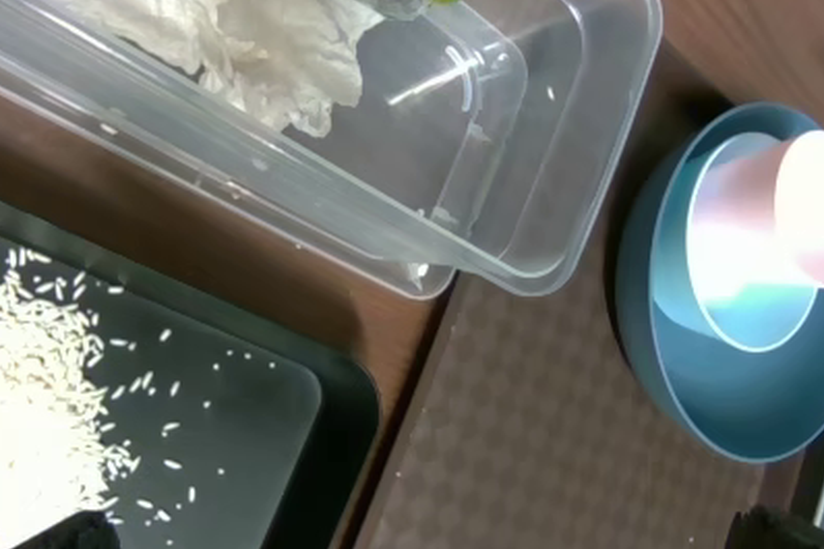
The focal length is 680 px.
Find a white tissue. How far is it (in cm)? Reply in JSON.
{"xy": [239, 15], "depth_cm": 24.0}
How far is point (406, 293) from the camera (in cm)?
31.9
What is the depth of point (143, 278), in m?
0.258
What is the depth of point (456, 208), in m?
0.323
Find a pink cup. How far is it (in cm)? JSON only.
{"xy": [781, 214], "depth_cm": 31.1}
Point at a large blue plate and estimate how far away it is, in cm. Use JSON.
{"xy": [754, 400], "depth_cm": 41.2}
